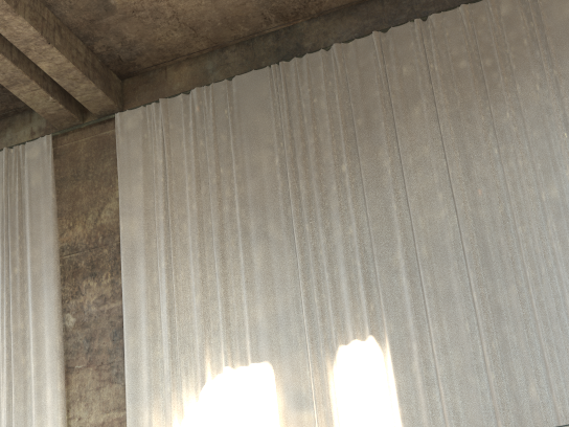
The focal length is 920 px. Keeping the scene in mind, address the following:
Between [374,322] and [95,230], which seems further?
[95,230]

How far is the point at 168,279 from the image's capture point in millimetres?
12394

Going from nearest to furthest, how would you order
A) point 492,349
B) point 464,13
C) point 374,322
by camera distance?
point 492,349 < point 374,322 < point 464,13

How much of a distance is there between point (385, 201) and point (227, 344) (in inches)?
107

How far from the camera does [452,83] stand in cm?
1200

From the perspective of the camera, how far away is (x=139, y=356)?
12.1 metres

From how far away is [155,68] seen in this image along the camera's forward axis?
1411cm

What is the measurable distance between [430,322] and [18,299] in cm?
602

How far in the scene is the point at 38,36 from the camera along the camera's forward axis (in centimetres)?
1231

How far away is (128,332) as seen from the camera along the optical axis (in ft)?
40.5

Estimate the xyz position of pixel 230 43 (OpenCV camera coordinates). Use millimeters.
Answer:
(-779, -2464, 13743)

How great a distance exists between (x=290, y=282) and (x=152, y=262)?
211cm

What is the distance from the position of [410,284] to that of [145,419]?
3.82 metres

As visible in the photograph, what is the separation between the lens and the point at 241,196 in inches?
492

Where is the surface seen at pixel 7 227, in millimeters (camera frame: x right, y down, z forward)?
(-4084, 222, 13781)

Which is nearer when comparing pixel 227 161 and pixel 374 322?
pixel 374 322

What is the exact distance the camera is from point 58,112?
45.6 feet

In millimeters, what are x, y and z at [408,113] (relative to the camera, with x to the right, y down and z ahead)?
(1614, -1289, 12058)

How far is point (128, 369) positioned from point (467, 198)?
194 inches

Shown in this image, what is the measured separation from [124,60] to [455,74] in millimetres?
4928

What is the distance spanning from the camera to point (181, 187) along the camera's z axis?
12933 mm

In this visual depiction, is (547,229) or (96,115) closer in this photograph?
(547,229)

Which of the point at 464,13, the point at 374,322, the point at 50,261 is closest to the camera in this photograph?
the point at 374,322
